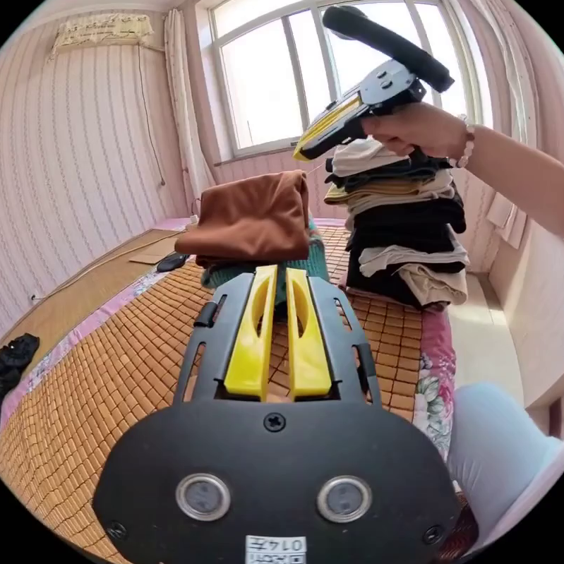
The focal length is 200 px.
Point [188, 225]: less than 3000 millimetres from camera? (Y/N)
Y.
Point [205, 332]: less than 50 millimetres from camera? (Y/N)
N.
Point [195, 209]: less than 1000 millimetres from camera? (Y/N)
N.
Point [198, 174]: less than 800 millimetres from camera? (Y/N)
N.
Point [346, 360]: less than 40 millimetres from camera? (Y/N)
N.
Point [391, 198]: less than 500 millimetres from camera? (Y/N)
Y.
